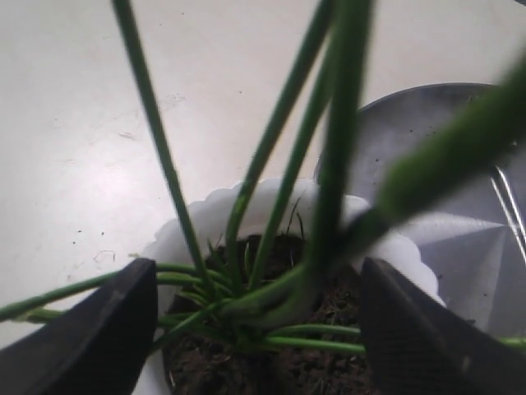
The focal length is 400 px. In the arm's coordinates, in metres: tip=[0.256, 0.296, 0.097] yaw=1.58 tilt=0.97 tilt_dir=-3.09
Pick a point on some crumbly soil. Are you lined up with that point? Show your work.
Crumbly soil: pixel (329, 354)
Going straight down, the gripper lands at: (266, 337)
Error right in the picture ≈ 0.026 m
Error up in the picture ≈ -0.005 m
Picture right, in the arm's axes = (cos(yaw), sin(yaw)) = (cos(1.58), sin(1.58)) = (-0.009, 1.000)
Picture up, in the arm's axes = (-sin(yaw), cos(yaw)) = (-1.000, -0.009)
Move = error right × picture right + error up × picture up = 0.026 × (-0.009, 1.000) + (-0.005) × (-1.000, -0.009) = (0.005, 0.026) m
Goal = tip + move = (0.256, 0.296) + (0.005, 0.026) = (0.261, 0.322) m
Length of the move = √(0.005² + 0.026²) = 0.026 m
Lined up (within 0.02 m)? 0.026 ≥ 0.02, so no
